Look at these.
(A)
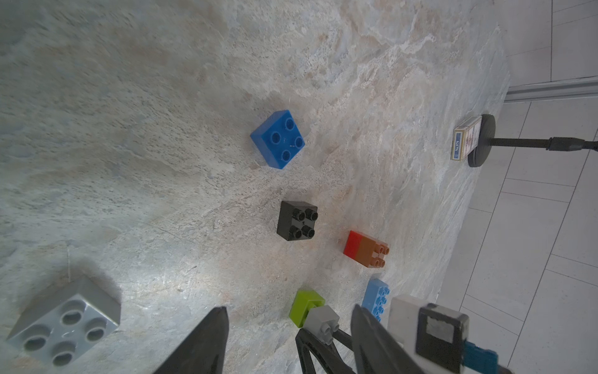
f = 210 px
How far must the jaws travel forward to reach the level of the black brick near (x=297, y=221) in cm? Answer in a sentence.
The forward distance from the fingertips along the approach axis to the black brick near (x=297, y=221) is 9.8 cm.
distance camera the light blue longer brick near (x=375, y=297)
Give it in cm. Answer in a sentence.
Measured from the camera, the light blue longer brick near (x=375, y=297) is 32.5 cm away.
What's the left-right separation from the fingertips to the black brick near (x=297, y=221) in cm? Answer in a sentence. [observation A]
The TCP must translate sideways to align with the black brick near (x=297, y=221), by 0.7 cm to the right.
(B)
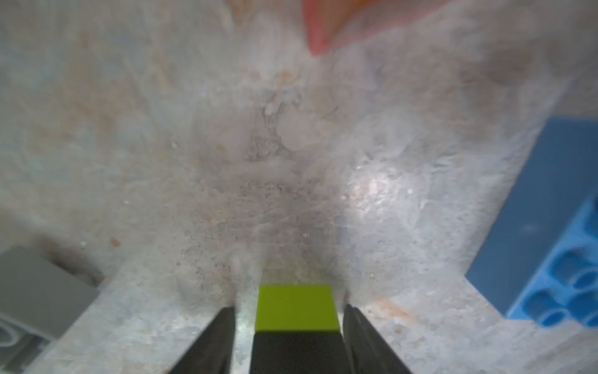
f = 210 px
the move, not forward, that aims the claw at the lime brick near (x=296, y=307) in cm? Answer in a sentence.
To point right at the lime brick near (x=296, y=307), I need to shift 0.2 cm to the right and 1.8 cm up.
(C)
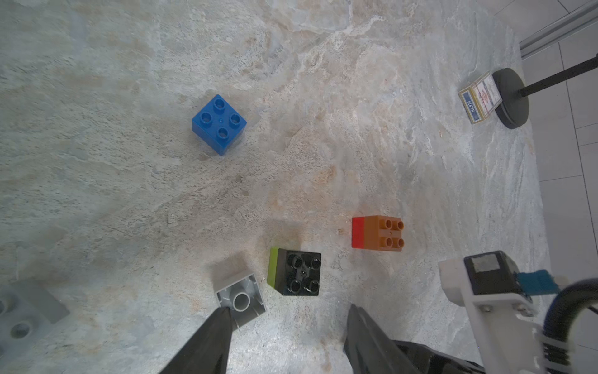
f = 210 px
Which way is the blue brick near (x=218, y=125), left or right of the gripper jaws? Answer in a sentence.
To center on the blue brick near (x=218, y=125), the arm must translate left.
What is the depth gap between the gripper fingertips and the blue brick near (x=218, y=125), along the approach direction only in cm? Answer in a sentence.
The remaining forward travel before the fingers are even with the blue brick near (x=218, y=125) is 11.0 cm.
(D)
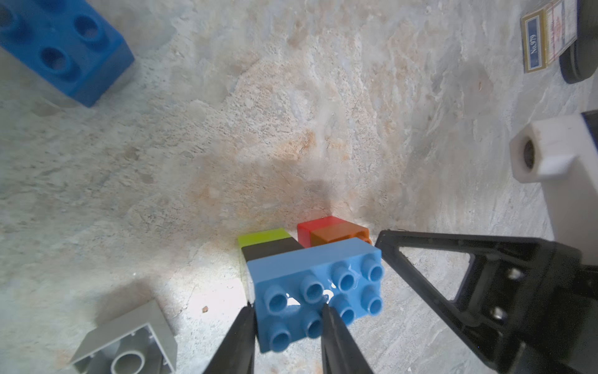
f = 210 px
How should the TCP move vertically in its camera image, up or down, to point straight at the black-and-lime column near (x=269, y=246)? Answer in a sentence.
In my own camera frame, to point at the black-and-lime column near (x=269, y=246) I have to go up.
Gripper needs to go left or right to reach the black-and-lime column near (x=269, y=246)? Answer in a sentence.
In this image, the black-and-lime column near (x=269, y=246) sits on the gripper's left.
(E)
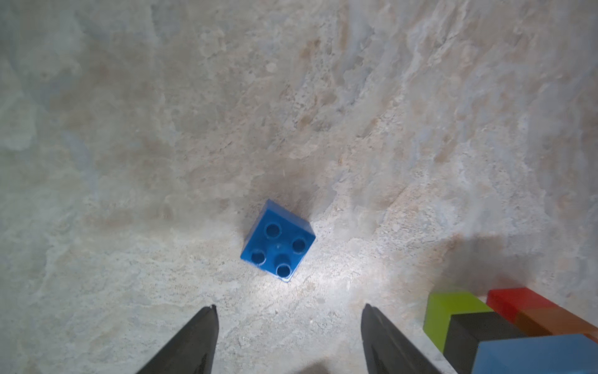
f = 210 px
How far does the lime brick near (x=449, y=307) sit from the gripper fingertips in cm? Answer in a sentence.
Measured at the fingertips, my distance to the lime brick near (x=449, y=307) is 11.4 cm.
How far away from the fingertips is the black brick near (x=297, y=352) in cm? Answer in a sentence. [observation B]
The straight-line distance between the gripper tips and the black brick near (x=297, y=352) is 3.1 cm.
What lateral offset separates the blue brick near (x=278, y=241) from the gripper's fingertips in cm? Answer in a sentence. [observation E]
Taken left-right from the claw, the blue brick near (x=278, y=241) is located 0.6 cm to the left.
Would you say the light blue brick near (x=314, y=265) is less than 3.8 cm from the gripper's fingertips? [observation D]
yes
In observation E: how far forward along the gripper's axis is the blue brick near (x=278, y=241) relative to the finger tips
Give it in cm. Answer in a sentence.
Looking down the gripper's axis, the fingertips are behind the blue brick near (x=278, y=241) by 2.6 cm.
